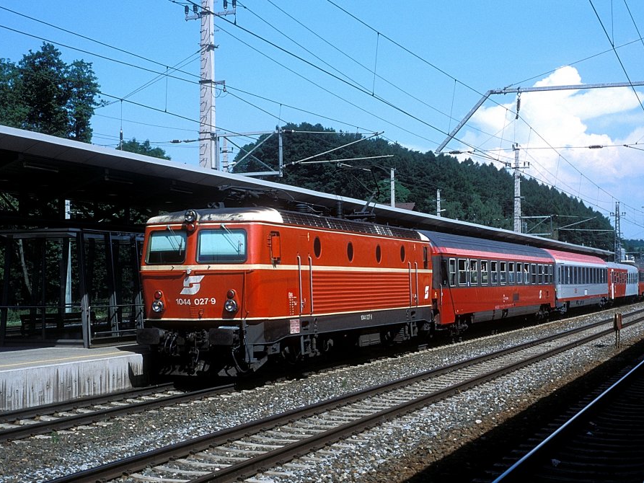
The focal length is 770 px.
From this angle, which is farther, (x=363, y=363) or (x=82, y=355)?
(x=363, y=363)

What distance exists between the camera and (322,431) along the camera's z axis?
10805 mm

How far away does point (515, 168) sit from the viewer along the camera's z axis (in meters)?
42.1

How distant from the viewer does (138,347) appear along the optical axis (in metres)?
17.1

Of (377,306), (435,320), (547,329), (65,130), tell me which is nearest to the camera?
(377,306)

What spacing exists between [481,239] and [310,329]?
45.4 ft

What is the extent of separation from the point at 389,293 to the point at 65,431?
10090 mm

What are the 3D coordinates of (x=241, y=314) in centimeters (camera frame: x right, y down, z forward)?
(-147, 134, 1410)

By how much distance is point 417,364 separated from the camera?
18.7 meters

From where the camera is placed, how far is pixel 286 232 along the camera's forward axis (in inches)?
592

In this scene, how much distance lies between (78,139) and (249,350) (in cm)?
4269

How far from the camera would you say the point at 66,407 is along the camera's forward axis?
40.5ft

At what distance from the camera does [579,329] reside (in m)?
28.6

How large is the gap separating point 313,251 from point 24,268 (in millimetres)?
8383

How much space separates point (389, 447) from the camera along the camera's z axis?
9920 millimetres

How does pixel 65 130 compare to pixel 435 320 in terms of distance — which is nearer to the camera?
pixel 435 320

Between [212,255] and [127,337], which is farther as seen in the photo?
[127,337]

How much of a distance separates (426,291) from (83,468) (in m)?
14.2

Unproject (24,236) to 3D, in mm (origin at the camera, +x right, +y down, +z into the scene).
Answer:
(-7359, -116, 19088)

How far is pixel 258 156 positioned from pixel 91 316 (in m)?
46.5

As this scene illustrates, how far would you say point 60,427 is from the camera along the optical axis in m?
11.0

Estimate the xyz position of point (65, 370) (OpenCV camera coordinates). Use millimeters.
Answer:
(-4479, 2259, 13468)

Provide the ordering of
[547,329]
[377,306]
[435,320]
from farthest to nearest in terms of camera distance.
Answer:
1. [547,329]
2. [435,320]
3. [377,306]
